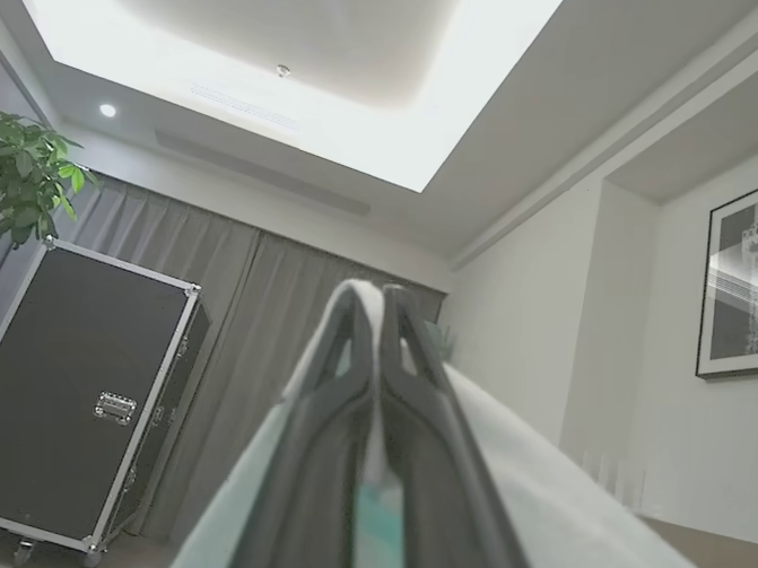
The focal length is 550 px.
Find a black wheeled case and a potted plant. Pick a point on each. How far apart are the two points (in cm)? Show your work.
Black wheeled case: at (67, 393), depth ≈ 232.9 cm
Potted plant: at (0, 169), depth ≈ 274.8 cm
Difference in the image plane ≈ 117.7 cm
Depth difference = 274.8 − 232.9 = 41.9 cm
Total distance = √(difference in the image plane² + depth difference²) = √(117.7² + 41.9²) = 124.9 cm
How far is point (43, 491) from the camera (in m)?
2.210
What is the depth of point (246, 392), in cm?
358.2
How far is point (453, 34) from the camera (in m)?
2.335
